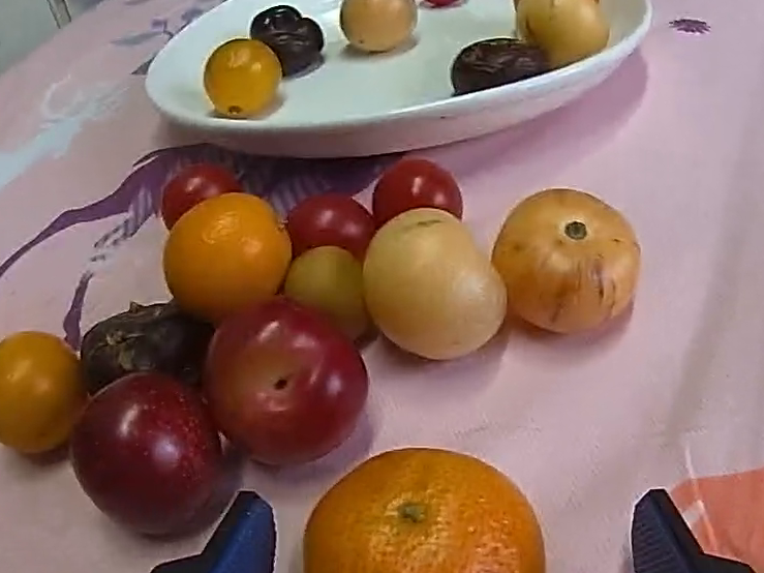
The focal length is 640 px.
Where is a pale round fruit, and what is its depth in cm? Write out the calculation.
Location: (437, 301)
Edges: (385, 224), (473, 351)
Size in the image = √((473 - 385)² + (351 - 224)²) = 155 px
Actual size ≈ 4.0 cm
Distance from the camera = focal length × actual size / size in the image = 640 × 4.0 / 155 = 16.5 cm
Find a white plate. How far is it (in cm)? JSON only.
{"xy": [350, 124], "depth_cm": 20.6}
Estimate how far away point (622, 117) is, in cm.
25.9
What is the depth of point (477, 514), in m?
0.107
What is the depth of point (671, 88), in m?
0.276
